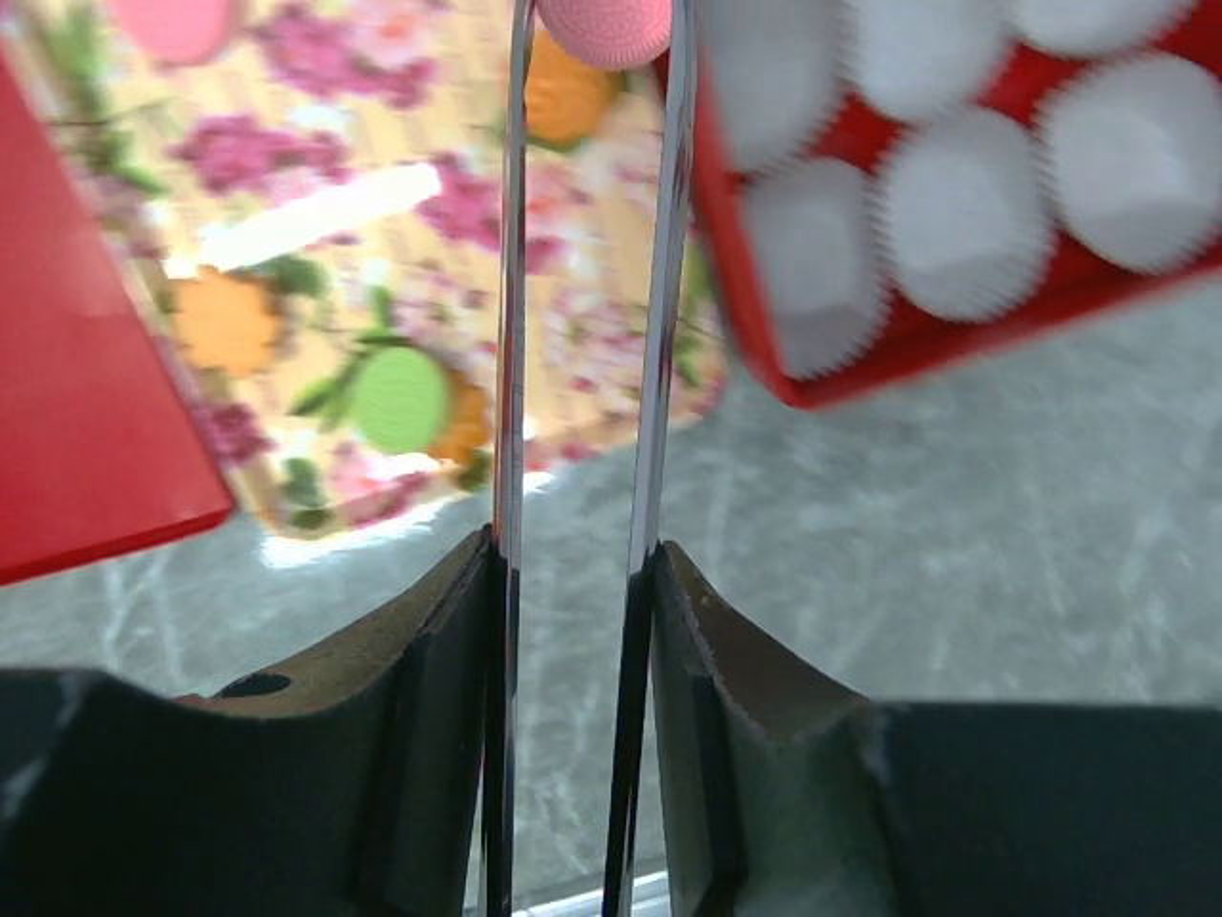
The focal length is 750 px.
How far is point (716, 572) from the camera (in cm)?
36.1
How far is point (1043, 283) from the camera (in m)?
0.300
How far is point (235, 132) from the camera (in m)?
0.284
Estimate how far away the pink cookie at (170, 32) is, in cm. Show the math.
Physical size ≈ 3.9 cm
Edge pixels: (125, 32), (233, 32)
Size in pixels = 233 - 125 = 108 px
Distance = focal length × physical size / size in pixels = 750 × 3.9 / 108 = 27.1 cm
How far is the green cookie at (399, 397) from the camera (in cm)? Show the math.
Physical size ≈ 4.3 cm
Edge pixels: (399, 348), (399, 453)
Size in pixels = 453 - 348 = 105 px
Distance = focal length × physical size / size in pixels = 750 × 4.3 / 105 = 30.7 cm
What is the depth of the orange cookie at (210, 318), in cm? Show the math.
Physical size ≈ 4.1 cm
Edge pixels: (174, 309), (277, 336)
Size in pixels = √((277 - 174)² + (336 - 309)²) = 106 px
Distance = focal length × physical size / size in pixels = 750 × 4.1 / 106 = 29.0 cm
